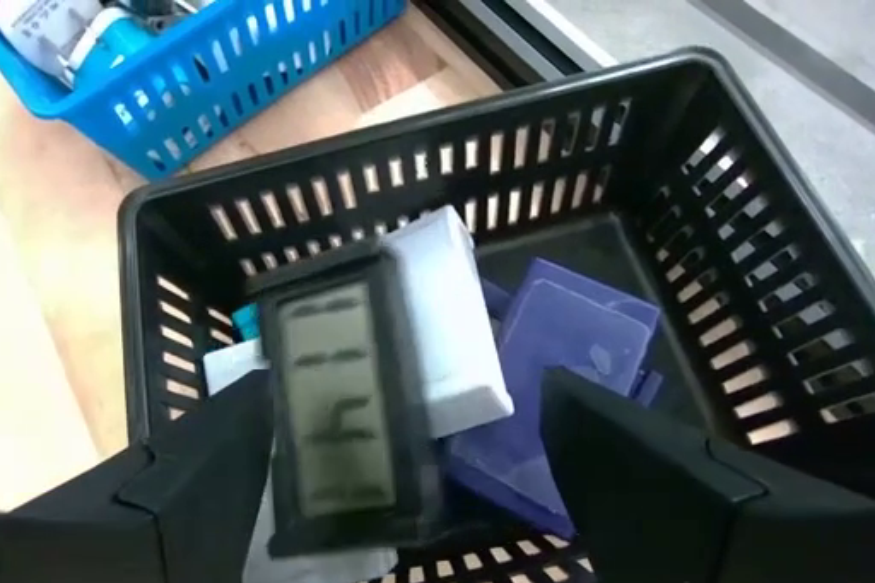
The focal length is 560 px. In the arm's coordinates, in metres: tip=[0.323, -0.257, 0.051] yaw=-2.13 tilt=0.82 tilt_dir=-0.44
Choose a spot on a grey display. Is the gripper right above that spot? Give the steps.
Grey display: at (332, 378)
Going straight down, the gripper lands at: (421, 408)
Error right in the picture ≈ -0.019 m
Error up in the picture ≈ 0.007 m
Picture right, in the arm's axes = (cos(yaw), sin(yaw)) = (cos(-2.13), sin(-2.13)) = (-0.531, -0.848)
Picture up, in the arm's axes = (-sin(yaw), cos(yaw)) = (0.848, -0.531)
Move = error right · picture right + error up · picture up = -0.019 · (-0.531, -0.848) + 0.007 · (0.848, -0.531) = (0.016, 0.012) m
New position = tip + move = (0.323, -0.257) + (0.016, 0.012) = (0.339, -0.245) m
Length of the move = √(0.016² + 0.012²) = 0.02000 m
Lined up (within 0.02 m)? 0.02000 ≥ 0.02, so no
